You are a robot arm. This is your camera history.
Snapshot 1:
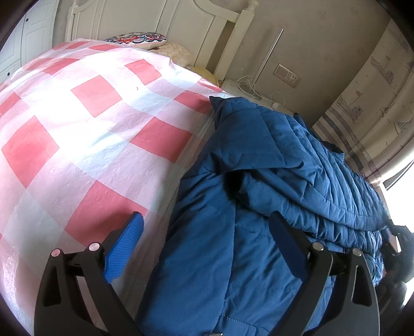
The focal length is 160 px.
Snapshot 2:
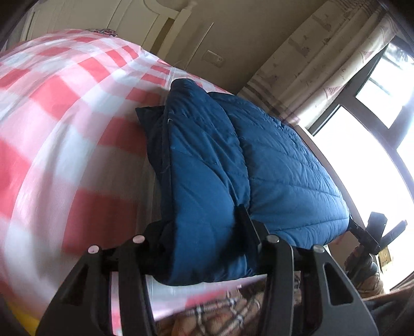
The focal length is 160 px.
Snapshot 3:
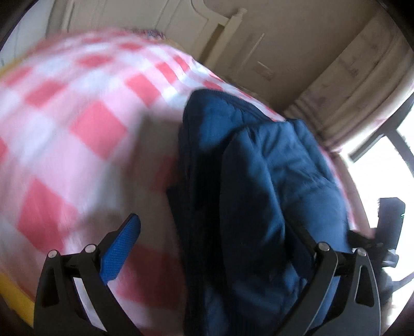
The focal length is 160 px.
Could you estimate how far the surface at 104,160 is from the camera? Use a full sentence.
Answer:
From where the picture was taken, the surface at 104,160 is about 131 mm away.
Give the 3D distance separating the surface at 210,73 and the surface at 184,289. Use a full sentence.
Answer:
The distance from the surface at 210,73 to the surface at 184,289 is 551 mm.
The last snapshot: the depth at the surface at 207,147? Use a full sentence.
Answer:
The image puts the surface at 207,147 at a depth of 147 mm.
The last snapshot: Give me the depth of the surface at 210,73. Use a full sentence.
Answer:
The surface at 210,73 is at a depth of 460 mm.
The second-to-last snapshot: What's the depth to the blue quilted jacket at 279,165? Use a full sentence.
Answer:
Relative to the camera, the blue quilted jacket at 279,165 sits at a depth of 187 mm.
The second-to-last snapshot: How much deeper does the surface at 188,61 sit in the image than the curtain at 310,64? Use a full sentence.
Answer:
The depth of the surface at 188,61 exceeds that of the curtain at 310,64 by 340 mm.
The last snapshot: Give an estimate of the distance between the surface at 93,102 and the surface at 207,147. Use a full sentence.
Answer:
As the crow flies, the surface at 93,102 to the surface at 207,147 is 142 mm.
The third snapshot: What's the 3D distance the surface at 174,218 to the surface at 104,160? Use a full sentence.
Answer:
The estimated distance from the surface at 104,160 to the surface at 174,218 is 88 mm.
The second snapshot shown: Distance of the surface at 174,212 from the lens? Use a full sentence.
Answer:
Judging by eye, the surface at 174,212 is 93 mm from the camera.
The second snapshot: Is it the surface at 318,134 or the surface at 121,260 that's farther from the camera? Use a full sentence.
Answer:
Between the surface at 318,134 and the surface at 121,260, the greater distance from the camera belongs to the surface at 318,134.
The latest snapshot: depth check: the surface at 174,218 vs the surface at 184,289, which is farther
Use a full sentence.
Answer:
Seen from the camera, of the surface at 174,218 and the surface at 184,289 the further one is the surface at 174,218.
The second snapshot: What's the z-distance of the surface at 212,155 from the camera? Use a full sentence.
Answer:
The estimated depth of the surface at 212,155 from the camera is 141 mm.
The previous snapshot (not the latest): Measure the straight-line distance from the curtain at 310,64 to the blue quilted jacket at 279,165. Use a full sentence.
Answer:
The curtain at 310,64 and the blue quilted jacket at 279,165 are 939 mm apart.
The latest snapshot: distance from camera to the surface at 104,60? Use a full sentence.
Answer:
The range from the camera to the surface at 104,60 is 178 mm.
